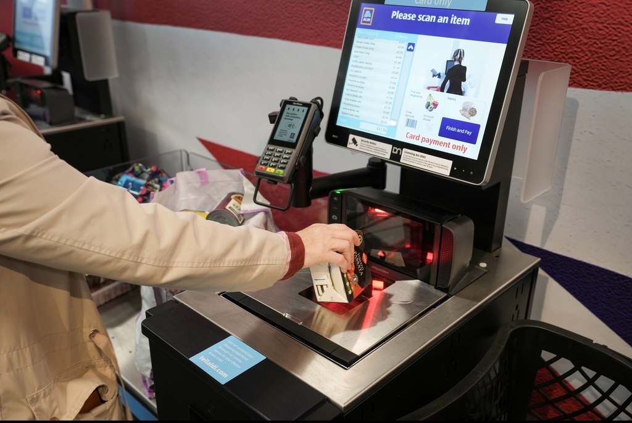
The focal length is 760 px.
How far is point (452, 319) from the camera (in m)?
1.32
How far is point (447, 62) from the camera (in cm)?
132.3
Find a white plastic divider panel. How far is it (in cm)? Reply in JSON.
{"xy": [540, 126], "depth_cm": 138.3}
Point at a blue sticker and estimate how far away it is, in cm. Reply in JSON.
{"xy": [227, 359], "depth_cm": 124.4}
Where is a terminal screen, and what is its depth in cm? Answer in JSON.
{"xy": [424, 75], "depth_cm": 135.2}
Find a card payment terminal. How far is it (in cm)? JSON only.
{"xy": [290, 139], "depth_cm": 146.4}
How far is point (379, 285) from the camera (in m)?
1.43
